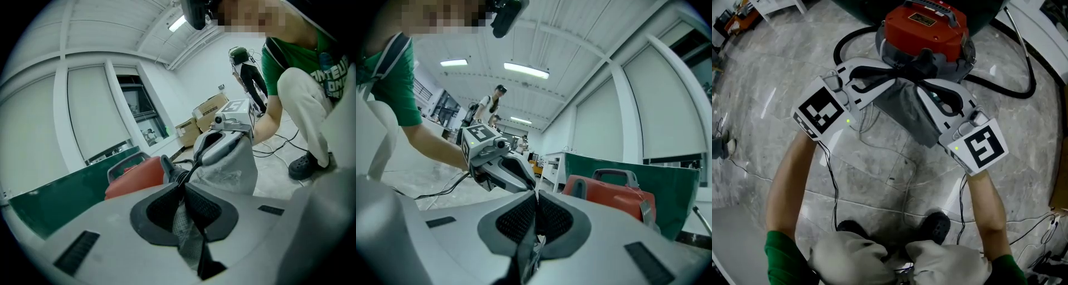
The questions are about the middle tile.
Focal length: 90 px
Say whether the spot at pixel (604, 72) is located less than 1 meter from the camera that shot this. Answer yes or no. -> no
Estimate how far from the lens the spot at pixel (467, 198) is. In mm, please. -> 600 millimeters
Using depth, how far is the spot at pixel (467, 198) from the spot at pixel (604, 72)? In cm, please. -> 299.1 centimeters
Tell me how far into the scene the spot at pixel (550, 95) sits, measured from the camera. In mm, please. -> 2899 millimeters
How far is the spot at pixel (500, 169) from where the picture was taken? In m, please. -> 0.163 meters
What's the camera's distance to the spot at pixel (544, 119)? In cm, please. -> 479.6 centimeters
